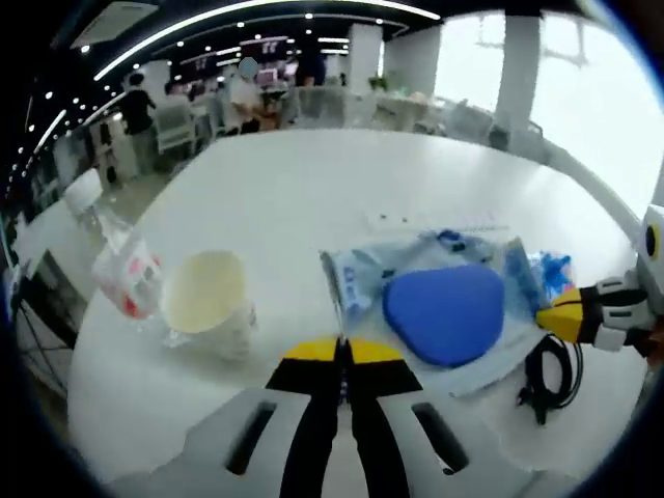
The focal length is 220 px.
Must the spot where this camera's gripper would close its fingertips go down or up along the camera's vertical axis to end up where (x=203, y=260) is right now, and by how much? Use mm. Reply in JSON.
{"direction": "up", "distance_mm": 37}

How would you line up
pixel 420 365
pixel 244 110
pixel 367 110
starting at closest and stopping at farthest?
pixel 420 365
pixel 244 110
pixel 367 110

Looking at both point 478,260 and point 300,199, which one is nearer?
point 478,260

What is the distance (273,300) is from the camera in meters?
0.21

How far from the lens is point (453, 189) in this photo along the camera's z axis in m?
0.41

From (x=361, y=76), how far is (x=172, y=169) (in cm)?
428.8

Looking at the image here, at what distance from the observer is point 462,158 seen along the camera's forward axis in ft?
1.95

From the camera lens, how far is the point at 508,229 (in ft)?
1.05

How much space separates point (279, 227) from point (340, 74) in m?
5.52

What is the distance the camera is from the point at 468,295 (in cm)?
13.5

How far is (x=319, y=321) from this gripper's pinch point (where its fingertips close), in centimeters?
7.7

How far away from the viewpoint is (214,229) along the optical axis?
0.29 meters

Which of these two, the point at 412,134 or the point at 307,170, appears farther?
the point at 412,134

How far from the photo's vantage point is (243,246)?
0.26m

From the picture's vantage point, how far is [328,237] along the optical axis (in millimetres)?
284

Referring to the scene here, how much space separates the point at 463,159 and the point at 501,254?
56.4cm

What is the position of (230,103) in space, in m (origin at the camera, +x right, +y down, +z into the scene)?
(-1.060, -1.347, 1.616)

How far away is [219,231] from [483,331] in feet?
1.08

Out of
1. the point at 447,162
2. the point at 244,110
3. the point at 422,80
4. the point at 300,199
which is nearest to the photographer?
the point at 300,199

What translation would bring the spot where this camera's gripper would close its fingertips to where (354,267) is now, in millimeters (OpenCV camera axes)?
(11, -36, 6)

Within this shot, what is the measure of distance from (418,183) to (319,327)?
0.35 metres

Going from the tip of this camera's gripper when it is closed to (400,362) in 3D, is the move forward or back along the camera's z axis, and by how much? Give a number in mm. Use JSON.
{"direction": "back", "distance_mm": 44}

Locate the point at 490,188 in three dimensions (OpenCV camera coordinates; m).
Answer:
(0.372, -0.136, 0.445)

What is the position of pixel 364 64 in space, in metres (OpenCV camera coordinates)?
(0.544, -4.048, 3.782)

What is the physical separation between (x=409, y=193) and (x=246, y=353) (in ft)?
1.17

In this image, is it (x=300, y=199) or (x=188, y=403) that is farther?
(x=300, y=199)

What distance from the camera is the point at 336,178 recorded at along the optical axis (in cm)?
41.1
